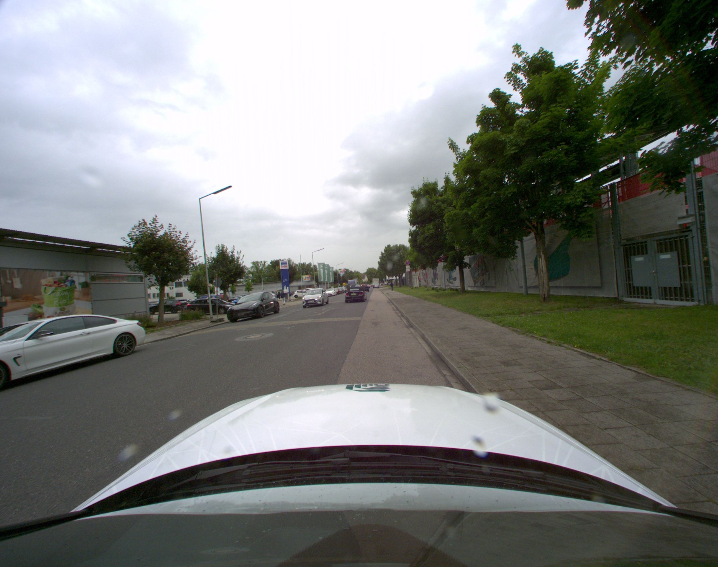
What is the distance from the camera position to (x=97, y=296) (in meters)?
16.2

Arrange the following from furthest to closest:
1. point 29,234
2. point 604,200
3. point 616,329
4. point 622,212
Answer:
point 29,234 > point 604,200 > point 622,212 > point 616,329

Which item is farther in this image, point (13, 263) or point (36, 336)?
point (13, 263)

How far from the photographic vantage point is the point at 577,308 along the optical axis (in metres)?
8.81

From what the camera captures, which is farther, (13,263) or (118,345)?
(13,263)

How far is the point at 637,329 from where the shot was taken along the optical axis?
503cm

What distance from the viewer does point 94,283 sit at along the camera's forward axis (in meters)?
16.1

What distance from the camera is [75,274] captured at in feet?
49.1

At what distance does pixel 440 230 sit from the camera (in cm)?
1872

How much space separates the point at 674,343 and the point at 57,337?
40.0ft

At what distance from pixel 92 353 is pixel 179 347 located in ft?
6.09

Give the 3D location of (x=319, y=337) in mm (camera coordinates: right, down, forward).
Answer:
(-1298, 1610, 7817)

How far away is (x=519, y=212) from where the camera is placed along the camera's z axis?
1148 cm

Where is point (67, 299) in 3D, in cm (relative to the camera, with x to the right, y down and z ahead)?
(-1604, 93, 1452)

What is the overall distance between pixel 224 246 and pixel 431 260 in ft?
67.0

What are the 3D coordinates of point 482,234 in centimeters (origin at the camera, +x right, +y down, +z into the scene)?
(486, -191, 1105)

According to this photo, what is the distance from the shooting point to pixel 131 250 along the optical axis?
17.4 metres

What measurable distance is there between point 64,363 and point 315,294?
16419mm

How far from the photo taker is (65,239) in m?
13.5

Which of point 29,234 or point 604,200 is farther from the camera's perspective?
point 29,234

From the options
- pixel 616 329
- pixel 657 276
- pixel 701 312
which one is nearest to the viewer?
pixel 616 329

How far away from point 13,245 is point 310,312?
46.2 feet

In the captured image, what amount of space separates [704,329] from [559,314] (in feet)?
9.09
